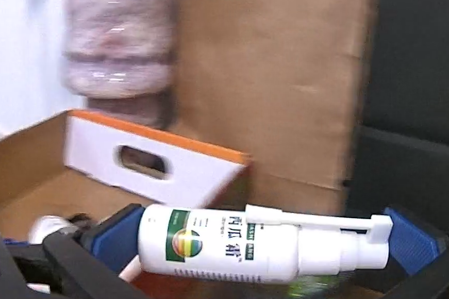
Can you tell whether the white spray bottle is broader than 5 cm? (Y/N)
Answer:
N
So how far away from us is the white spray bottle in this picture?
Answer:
~12.1 cm
